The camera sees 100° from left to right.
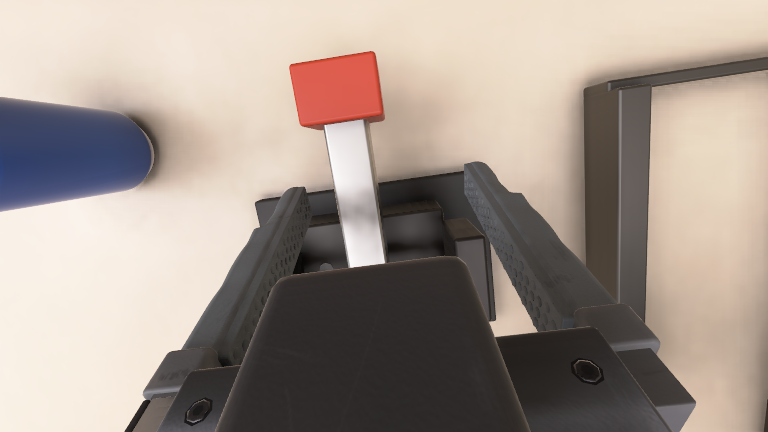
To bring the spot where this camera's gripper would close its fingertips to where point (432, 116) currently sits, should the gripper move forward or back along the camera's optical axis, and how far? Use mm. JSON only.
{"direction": "forward", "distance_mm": 66}

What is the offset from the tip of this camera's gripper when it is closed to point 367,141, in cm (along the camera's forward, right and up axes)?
(-0.8, -0.9, 2.3)

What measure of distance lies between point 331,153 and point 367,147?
0.060ft

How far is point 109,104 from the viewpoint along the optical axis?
238mm

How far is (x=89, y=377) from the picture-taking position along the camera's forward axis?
0.289m

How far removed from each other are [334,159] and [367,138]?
0.020m

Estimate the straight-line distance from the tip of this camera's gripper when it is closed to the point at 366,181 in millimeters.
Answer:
11

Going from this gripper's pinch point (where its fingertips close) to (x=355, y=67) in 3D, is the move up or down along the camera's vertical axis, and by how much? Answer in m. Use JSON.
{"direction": "up", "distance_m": 0.053}

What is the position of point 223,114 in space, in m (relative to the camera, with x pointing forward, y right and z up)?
(0.238, -0.118, 0.075)

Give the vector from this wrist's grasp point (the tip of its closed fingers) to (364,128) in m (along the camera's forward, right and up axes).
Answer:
(-0.009, -0.010, 0.029)

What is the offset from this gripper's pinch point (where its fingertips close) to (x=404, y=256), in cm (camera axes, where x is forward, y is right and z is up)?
(3.9, 1.2, -4.0)

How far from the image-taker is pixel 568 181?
242 millimetres

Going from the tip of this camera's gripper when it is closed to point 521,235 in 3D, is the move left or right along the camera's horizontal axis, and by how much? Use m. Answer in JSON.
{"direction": "right", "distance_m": 0.044}

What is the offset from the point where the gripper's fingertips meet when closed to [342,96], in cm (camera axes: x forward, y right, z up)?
(-2.1, -2.0, 4.1)

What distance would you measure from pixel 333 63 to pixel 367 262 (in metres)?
0.099

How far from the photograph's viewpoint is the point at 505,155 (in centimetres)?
23.9

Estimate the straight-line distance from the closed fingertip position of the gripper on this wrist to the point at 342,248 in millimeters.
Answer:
59

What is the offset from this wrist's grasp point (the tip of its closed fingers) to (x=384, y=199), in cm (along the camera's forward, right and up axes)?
(6.7, 0.0, -0.2)

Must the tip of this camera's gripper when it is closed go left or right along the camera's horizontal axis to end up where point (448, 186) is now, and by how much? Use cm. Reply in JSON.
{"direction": "right", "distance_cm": 4.6}

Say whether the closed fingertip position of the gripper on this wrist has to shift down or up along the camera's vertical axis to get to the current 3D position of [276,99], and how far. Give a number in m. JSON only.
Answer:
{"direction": "up", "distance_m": 0.071}
